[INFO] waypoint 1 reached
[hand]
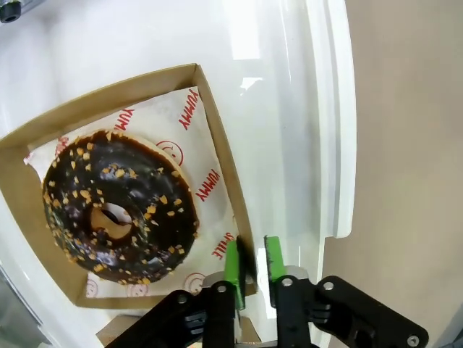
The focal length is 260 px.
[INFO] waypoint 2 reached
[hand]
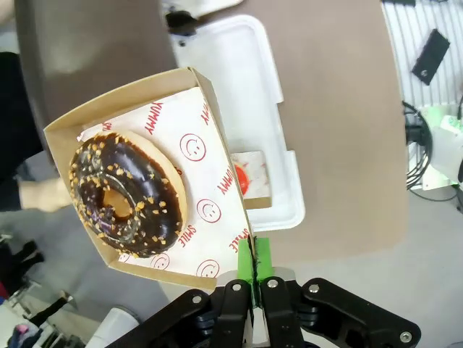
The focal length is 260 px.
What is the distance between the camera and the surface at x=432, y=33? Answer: approximately 17.5 inches
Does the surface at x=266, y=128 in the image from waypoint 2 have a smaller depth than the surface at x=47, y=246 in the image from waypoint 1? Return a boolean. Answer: false
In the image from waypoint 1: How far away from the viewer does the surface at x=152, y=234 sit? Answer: approximately 5.1 inches
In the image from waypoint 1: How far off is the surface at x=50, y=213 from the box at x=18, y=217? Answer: approximately 1.4 inches
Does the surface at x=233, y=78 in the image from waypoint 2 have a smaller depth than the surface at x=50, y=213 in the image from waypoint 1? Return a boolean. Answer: false
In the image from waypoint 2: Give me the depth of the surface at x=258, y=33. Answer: approximately 17.3 inches
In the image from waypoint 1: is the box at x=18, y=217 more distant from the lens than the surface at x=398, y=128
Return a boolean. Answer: false
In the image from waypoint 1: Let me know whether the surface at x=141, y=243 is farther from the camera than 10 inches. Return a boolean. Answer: false
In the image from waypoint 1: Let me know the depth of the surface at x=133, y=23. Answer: approximately 4.3 inches
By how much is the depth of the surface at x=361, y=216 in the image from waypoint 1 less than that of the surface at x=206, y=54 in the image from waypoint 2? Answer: 11.4 inches
